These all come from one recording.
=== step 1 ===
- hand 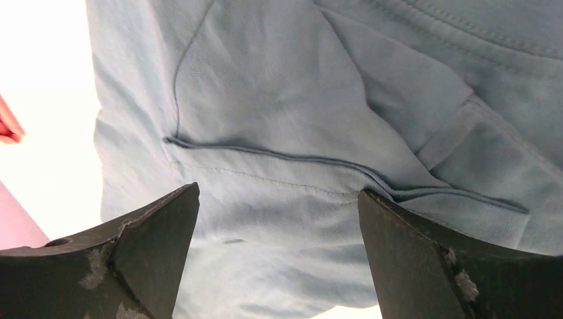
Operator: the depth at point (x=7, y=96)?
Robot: around 311 millimeters
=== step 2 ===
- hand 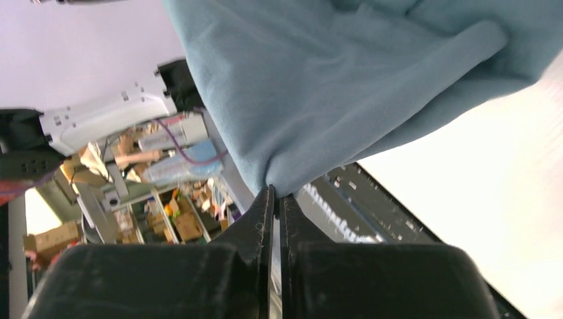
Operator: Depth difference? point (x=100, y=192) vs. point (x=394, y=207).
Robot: around 356 millimeters
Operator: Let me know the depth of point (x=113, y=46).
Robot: around 699 millimeters
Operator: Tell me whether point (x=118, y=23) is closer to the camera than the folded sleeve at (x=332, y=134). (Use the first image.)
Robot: nope
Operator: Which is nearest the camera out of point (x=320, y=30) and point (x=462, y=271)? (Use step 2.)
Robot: point (x=462, y=271)
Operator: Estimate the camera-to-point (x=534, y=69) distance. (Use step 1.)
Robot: around 95 millimeters
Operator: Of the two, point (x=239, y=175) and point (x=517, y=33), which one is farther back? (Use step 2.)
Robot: point (x=239, y=175)
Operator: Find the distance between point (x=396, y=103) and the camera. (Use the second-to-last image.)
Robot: around 120 millimeters
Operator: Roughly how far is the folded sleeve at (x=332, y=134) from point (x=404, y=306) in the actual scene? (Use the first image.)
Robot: around 76 millimeters
